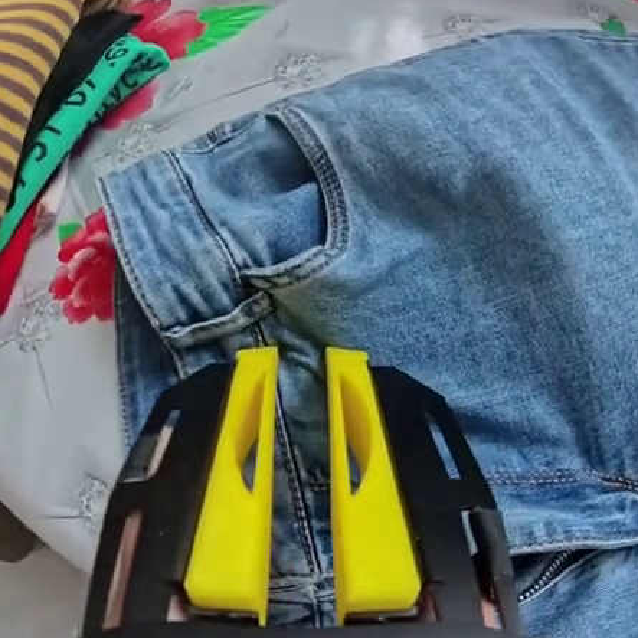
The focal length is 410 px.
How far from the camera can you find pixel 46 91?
0.696 feet

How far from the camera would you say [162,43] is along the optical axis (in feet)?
0.980

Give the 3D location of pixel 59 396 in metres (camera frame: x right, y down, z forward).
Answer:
(-0.157, 0.045, 0.213)

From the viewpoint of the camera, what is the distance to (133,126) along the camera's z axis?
0.274 meters

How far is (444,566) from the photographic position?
0.062 m

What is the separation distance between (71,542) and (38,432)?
0.071 metres

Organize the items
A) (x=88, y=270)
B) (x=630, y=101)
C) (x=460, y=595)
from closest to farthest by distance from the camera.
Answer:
(x=460, y=595)
(x=630, y=101)
(x=88, y=270)

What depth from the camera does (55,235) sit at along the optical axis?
257 mm

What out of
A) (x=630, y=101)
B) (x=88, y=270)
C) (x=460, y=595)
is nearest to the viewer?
(x=460, y=595)

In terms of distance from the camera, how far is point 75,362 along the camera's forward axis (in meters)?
0.218

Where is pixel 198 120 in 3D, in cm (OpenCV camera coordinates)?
(-8.4, -14.1, 26.2)

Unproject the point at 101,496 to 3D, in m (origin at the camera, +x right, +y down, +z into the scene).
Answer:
(-0.121, 0.096, 0.192)

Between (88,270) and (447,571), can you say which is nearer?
(447,571)

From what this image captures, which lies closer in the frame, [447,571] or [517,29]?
[447,571]

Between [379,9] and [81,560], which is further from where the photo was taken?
[379,9]

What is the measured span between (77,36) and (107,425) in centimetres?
26.6

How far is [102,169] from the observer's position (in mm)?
268

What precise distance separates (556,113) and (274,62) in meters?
0.197

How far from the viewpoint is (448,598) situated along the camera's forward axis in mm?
57

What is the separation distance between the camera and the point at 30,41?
0.568ft

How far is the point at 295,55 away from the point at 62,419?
29.3 cm

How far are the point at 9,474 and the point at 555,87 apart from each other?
408 mm
